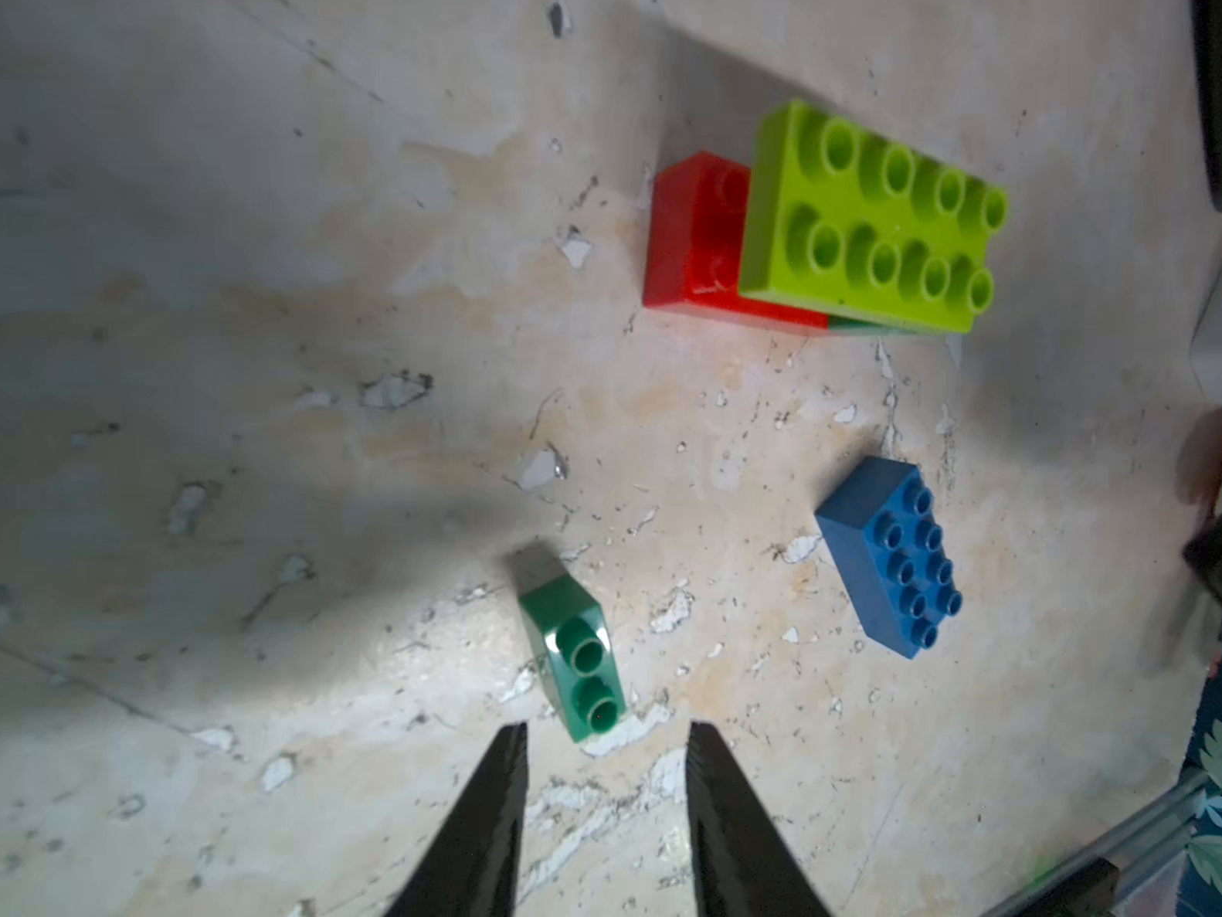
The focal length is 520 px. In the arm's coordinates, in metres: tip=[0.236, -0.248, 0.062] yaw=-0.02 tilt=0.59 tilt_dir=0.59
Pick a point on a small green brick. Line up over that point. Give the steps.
Small green brick: at (576, 657)
Spot straight below the gripper: (555, 671)
Offset right in the image: about 0.005 m
Offset up in the image: about 0.003 m
Image right, in the arm's axes = (cos(yaw), sin(yaw)) = (cos(-0.02), sin(-0.02)) = (1.000, -0.020)
Image up, in the arm's axes = (-sin(yaw), cos(yaw)) = (0.020, 1.000)
Move = offset right * image right + offset up * image up = 0.005 * (1.000, -0.020) + 0.003 * (0.020, 1.000) = (0.005, 0.003) m
Target = tip + move = (0.236, -0.248) + (0.005, 0.003) = (0.241, -0.245) m
Length of the move = sqrt(0.005^2 + 0.003^2) = 0.006 m
Lined up before moving (within 0.02 m)? 0.006 < 0.02, so yes
